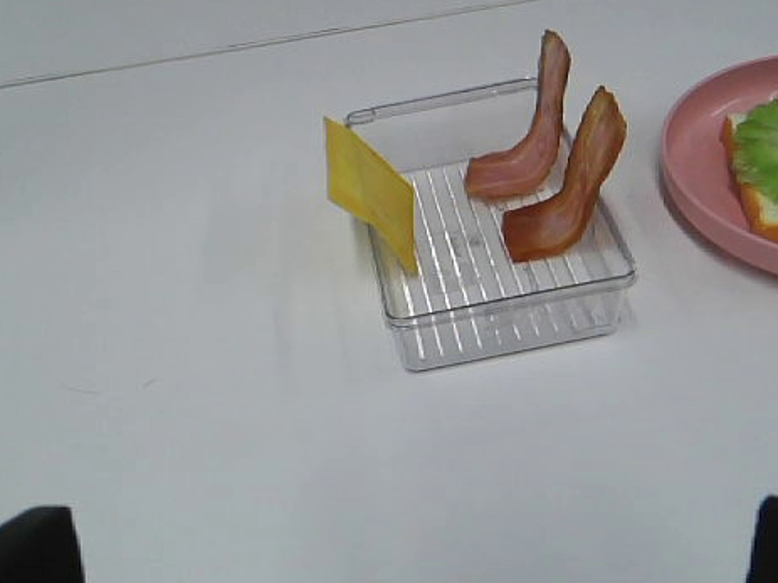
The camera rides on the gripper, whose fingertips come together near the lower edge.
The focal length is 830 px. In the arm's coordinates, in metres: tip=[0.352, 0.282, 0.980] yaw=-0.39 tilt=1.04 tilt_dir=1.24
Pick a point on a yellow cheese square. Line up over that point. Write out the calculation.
Yellow cheese square: at (372, 189)
Where the gripper would land: below the picture
Error right in the picture ≈ -0.041 m
Error up in the picture ≈ 0.323 m
Picture right, in the arm's axes = (cos(yaw), sin(yaw)) = (cos(-0.39), sin(-0.39)) = (0.925, -0.380)
Picture up, in the arm's axes = (-sin(yaw), cos(yaw)) = (0.380, 0.925)
Move = error right × picture right + error up × picture up = -0.041 × (0.925, -0.380) + 0.323 × (0.380, 0.925) = (0.085, 0.314) m
Goal = tip + move = (0.352, 0.282) + (0.085, 0.314) = (0.437, 0.596) m
Length of the move = √(0.085² + 0.314²) = 0.325 m
Lined up to begin with (within 0.02 m)? 0.325 ≥ 0.02, so no
